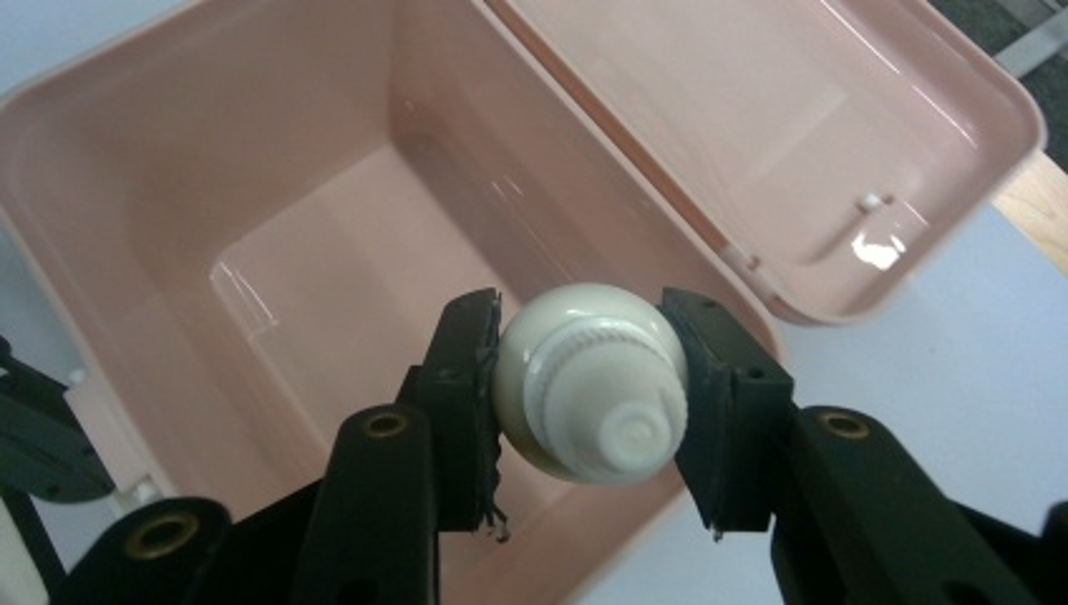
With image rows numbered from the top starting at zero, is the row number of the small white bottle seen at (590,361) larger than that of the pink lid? yes
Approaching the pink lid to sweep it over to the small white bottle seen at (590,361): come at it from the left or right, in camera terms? right
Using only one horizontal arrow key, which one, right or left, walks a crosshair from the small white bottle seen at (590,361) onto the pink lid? right
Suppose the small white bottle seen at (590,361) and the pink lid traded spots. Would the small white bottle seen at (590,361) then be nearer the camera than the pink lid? no
